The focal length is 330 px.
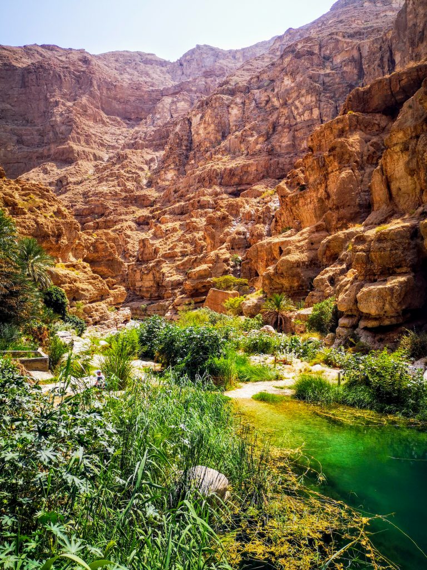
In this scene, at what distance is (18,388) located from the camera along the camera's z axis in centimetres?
273

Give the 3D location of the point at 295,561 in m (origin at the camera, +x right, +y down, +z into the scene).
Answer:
(0.71, 2.38, 2.83)

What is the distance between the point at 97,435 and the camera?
8.42 feet

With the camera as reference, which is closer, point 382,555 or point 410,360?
point 382,555

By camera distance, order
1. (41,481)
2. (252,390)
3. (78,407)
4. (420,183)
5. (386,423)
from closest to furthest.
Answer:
(41,481)
(78,407)
(386,423)
(252,390)
(420,183)

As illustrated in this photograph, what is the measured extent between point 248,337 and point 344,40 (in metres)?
76.0

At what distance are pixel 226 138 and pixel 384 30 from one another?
35351 mm

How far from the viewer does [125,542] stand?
225 centimetres

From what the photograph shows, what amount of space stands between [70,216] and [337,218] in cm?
2831

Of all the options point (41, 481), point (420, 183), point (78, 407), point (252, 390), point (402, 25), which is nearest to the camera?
point (41, 481)

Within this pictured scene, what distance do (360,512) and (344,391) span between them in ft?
16.4

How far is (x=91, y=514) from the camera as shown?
2406mm

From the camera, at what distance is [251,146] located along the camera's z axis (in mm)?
63594

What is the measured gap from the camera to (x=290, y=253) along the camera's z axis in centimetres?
2902

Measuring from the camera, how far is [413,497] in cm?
404

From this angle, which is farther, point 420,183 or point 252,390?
point 420,183

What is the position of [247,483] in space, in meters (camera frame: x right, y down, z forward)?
(0.40, 2.32, 3.83)

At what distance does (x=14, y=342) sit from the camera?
10867mm

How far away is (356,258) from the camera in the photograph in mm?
16859

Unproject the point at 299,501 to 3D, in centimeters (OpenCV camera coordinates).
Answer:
(97, 244, 371)

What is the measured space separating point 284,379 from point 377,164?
2250 centimetres

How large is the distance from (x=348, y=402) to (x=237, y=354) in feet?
16.1

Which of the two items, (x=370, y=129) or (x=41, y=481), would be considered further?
(x=370, y=129)
